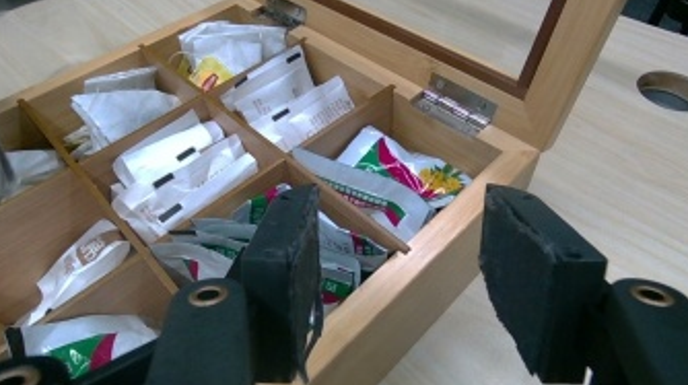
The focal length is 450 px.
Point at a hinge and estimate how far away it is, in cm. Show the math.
Pixel: (448, 101)
Edges: (425, 90), (489, 123)
Size in pixels = sqrt((489 - 425)**2 + (123 - 90)**2) = 72 px
Real size ~ 3.7 cm
Distance from the camera = focal length * real size / size in pixels = 450 * 3.7 / 72 = 23.1 cm
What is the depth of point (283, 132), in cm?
23.4
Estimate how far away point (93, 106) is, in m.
0.22
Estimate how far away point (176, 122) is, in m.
0.23
